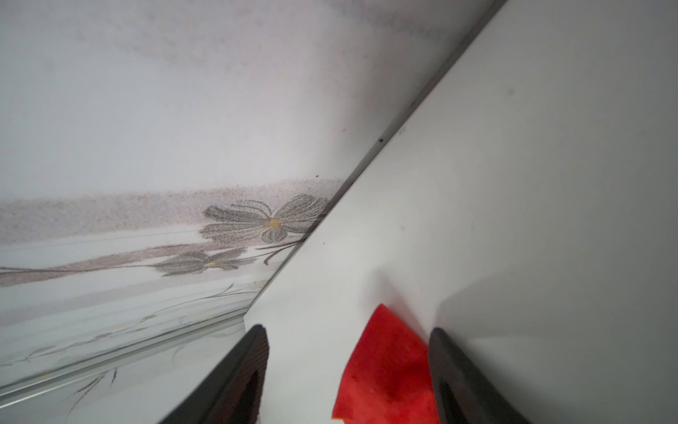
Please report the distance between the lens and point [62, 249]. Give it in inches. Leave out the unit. 5.8
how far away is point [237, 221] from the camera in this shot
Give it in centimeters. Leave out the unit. 18.5
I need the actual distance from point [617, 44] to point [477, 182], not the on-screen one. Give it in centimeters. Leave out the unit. 3.9
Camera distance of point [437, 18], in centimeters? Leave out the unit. 8.6
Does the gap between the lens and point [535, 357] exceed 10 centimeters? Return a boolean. false
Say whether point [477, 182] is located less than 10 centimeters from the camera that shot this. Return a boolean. true
